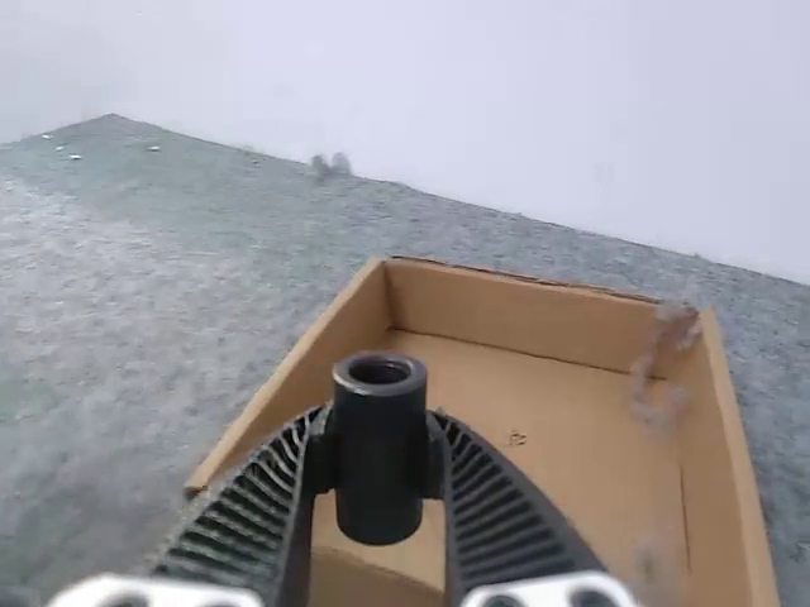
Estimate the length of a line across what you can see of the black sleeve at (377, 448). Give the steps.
True size ≈ 1.9 cm
Edges: (334, 448), (429, 448)
Apparent size = 429 − 334 = 95 px
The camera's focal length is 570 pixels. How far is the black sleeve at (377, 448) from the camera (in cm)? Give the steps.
Distance from the camera = focal length × true size / apparent size = 570 × 1.9 / 95 = 11.4 cm
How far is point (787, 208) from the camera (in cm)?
38.3
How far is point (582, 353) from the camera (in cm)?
30.6
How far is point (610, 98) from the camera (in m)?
0.393
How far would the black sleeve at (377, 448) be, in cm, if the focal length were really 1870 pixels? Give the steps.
Distance from the camera = focal length × true size / apparent size = 1870 × 1.9 / 95 = 37.4 cm
